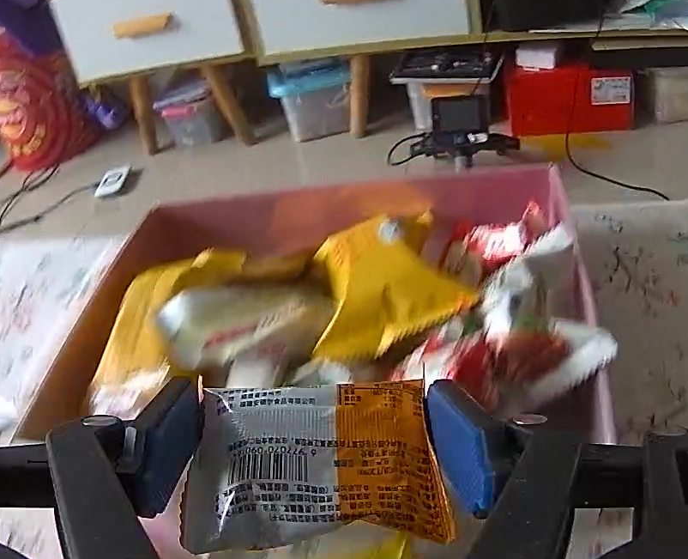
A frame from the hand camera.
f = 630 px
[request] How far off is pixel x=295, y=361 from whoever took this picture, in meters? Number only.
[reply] 0.278
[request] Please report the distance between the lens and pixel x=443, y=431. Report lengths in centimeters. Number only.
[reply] 11.6
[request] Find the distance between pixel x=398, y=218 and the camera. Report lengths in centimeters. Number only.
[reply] 33.7
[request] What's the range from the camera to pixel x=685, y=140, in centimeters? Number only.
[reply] 97.5
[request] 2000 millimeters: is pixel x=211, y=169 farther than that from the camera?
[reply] Nope
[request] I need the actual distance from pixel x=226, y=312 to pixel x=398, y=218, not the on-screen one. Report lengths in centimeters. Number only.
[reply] 10.7
